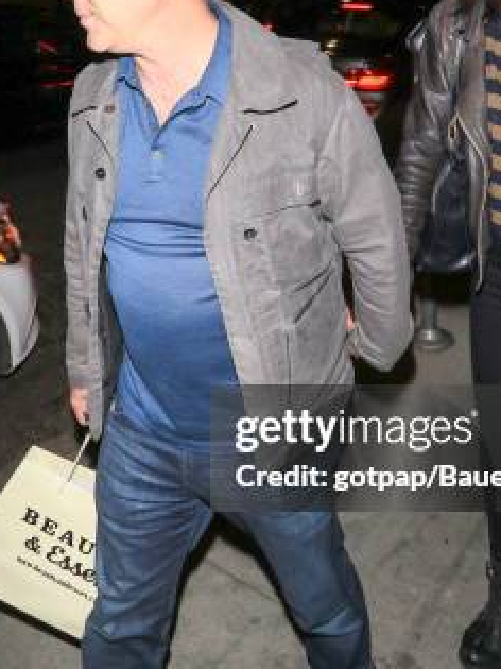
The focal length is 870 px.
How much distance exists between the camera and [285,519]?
2027 mm

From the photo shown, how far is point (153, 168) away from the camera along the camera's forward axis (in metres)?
1.77

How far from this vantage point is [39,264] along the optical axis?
6.22 metres

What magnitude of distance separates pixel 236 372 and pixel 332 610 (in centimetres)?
67

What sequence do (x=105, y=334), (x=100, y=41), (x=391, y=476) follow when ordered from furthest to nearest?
(x=391, y=476) → (x=105, y=334) → (x=100, y=41)

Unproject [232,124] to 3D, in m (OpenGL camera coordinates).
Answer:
(-0.04, 0.42, -1.69)

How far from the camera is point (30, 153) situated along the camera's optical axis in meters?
9.88

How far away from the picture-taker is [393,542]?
10.7ft

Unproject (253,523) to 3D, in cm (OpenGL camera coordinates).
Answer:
(1, -43, -207)

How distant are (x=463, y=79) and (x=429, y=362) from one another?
2527 millimetres

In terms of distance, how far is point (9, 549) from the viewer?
92.1 inches

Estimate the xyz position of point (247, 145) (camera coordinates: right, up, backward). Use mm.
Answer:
(-6, 377, -1698)

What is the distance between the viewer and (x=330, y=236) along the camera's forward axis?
1.92m

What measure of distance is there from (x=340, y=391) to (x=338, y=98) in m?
0.69

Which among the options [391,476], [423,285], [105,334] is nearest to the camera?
[105,334]

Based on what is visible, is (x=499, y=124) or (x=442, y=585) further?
(x=442, y=585)

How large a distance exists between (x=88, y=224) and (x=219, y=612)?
158 centimetres

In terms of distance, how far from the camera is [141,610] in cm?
208

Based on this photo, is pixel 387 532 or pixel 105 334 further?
pixel 387 532

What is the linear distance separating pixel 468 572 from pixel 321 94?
198cm

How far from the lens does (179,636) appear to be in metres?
2.90

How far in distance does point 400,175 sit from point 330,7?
8974 mm

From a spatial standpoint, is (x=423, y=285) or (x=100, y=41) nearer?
(x=100, y=41)
